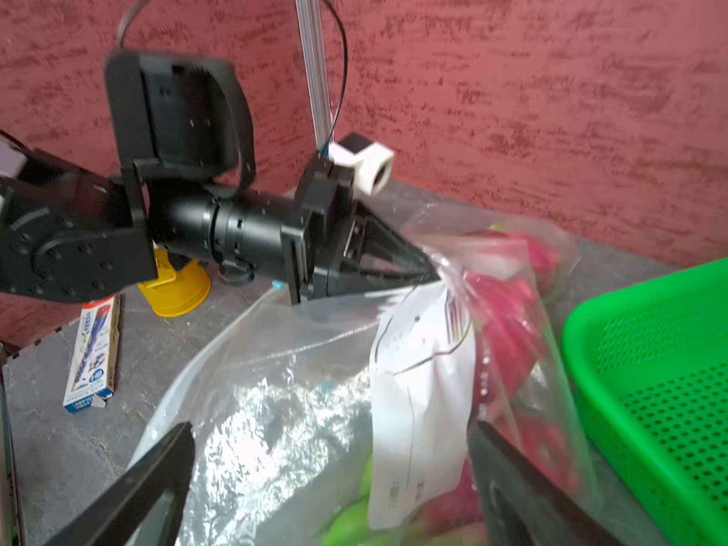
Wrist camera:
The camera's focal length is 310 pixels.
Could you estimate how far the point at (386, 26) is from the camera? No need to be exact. Roughly 54 centimetres.
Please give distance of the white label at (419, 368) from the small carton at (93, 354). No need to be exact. Roughly 45 centimetres.
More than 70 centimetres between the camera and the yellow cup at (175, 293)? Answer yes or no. No.
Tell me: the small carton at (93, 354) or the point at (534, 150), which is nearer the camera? The small carton at (93, 354).
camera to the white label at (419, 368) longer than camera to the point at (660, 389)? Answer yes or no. No.
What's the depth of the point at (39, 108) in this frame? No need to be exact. Roughly 37 centimetres.
